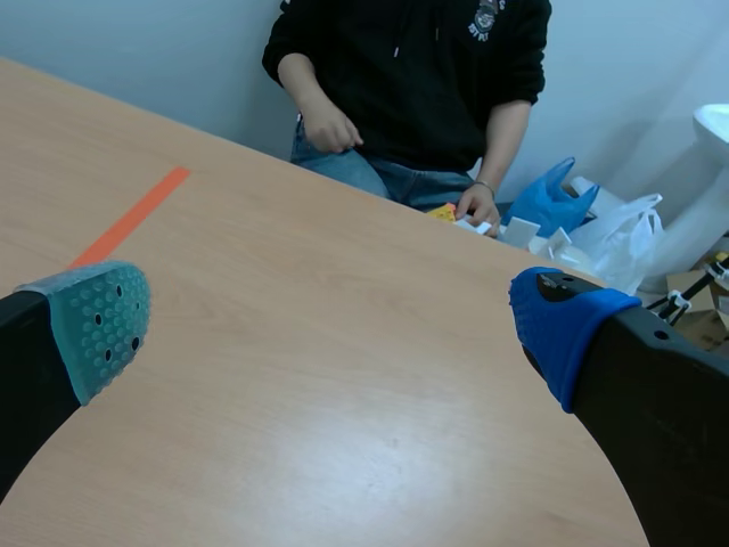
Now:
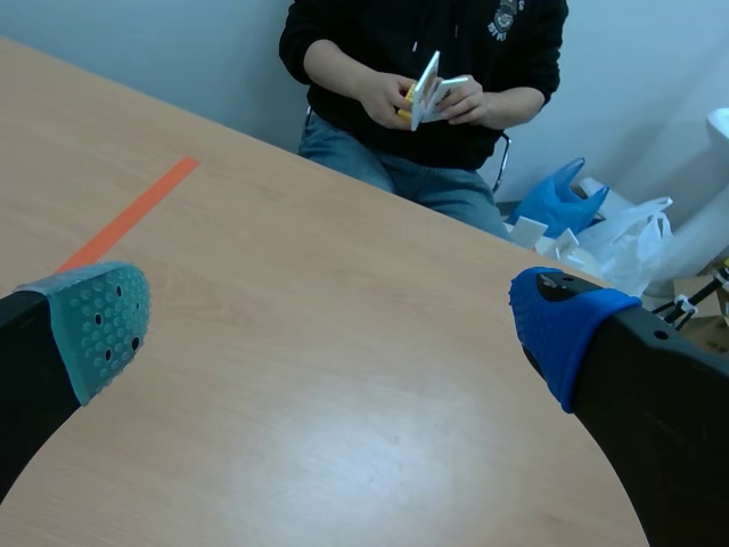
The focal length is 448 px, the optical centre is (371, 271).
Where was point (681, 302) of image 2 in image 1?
[675, 297]
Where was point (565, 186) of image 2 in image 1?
[556, 185]
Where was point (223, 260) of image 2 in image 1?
[217, 268]
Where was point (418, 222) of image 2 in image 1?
[411, 225]
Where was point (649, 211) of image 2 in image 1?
[640, 208]
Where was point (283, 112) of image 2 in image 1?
[273, 119]
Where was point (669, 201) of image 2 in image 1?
[659, 197]
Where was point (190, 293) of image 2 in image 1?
[184, 302]
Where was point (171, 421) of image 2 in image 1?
[168, 431]
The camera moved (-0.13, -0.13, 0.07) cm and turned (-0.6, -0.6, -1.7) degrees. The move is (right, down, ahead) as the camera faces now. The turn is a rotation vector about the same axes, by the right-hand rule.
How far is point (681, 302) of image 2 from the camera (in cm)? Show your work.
Match in image 1: (675, 297)
Lens distortion: small
Corrected for the turn = (675, 297) rotated by (0.6, 0.6, 1.7) degrees = (681, 302)
Parallax in x = 681 - 681 = 0 px, too small to triangulate
Depth: about 132.1 cm
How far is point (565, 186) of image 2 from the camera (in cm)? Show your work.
Match in image 1: (556, 185)
Lens distortion: small
Corrected for the turn = (556, 185) rotated by (0.6, 0.6, 1.7) degrees = (564, 185)
Parallax in x = 564 - 565 = -1 px, too small to triangulate
Depth: about 177.9 cm
